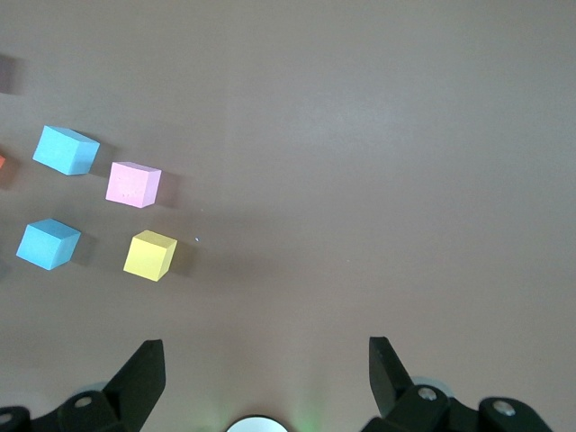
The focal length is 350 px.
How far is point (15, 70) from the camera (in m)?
0.591
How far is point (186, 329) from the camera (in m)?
0.674
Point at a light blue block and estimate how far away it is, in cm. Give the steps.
Position in the image: (49, 242)
Opposite edges: (38, 265), (58, 221)
Size in pixels = √((58 - 38)² + (265 - 221)²) = 48 px
Actual size ≈ 8.2 cm
Distance = focal length · actual size / size in pixels = 350 · 8.2 / 48 = 59.8 cm
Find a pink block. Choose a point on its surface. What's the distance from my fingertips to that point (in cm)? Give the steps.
Where the fingertips would meet: pixel (267, 344), depth ≈ 16.4 cm
Pink block: pixel (132, 184), depth ≈ 56.5 cm
Ahead = object depth - fingertip depth = 56.5 - 16.4 = 40.1 cm
Right of the fingertips ≈ -24.6 cm
Down from the fingertips ≈ -11.4 cm
Distance = √(ahead² + right² + down²) = √(40.1² + (-24.6)² + (-11.4)²) = 48.4 cm
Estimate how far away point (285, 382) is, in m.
0.694
